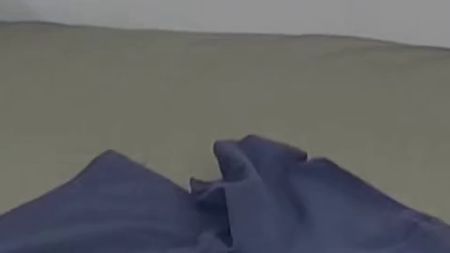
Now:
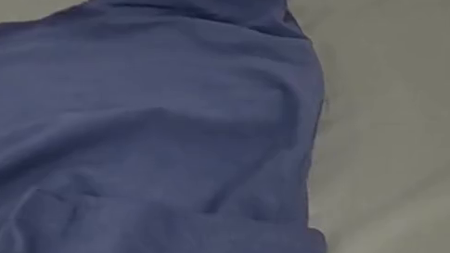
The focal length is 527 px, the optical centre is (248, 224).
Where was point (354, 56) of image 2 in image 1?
out of view
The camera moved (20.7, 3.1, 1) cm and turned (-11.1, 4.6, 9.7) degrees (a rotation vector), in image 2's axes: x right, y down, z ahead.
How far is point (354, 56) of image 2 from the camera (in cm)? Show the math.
In image 1: out of view, so can't triangulate
Estimated depth ≈ 41.1 cm
